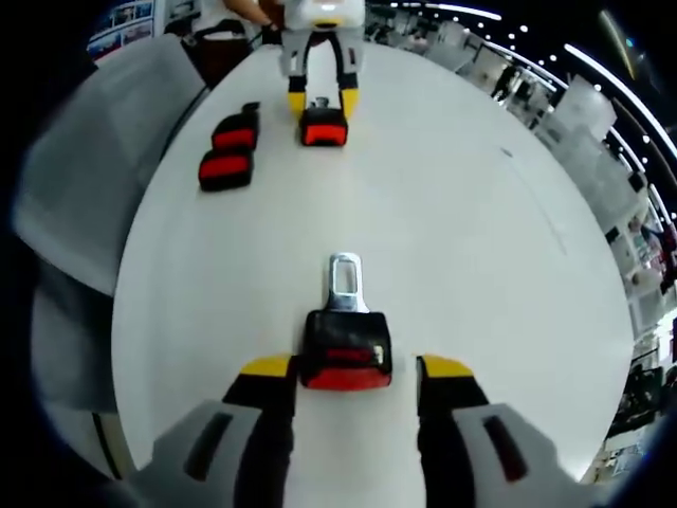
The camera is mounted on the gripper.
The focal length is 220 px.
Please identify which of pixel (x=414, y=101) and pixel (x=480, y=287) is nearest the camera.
pixel (x=480, y=287)
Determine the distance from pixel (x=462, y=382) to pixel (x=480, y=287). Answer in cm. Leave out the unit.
13.2
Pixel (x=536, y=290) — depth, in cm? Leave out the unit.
19.1
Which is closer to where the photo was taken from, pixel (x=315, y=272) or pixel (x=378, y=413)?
pixel (x=378, y=413)
